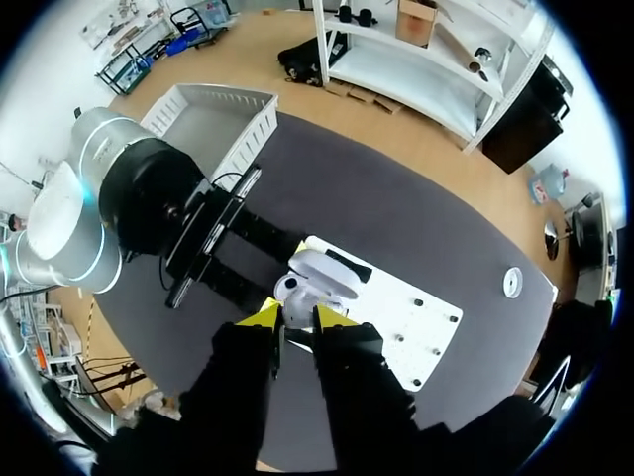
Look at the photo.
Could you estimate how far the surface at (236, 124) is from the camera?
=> 15.4 inches
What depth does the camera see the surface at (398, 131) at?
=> 45.9 inches
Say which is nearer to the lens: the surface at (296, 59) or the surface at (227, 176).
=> the surface at (227, 176)
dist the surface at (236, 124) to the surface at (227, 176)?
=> 6.7 inches
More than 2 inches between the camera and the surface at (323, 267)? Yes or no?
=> yes
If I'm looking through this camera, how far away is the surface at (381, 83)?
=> 42.5 inches
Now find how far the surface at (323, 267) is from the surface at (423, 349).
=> 11.0 inches
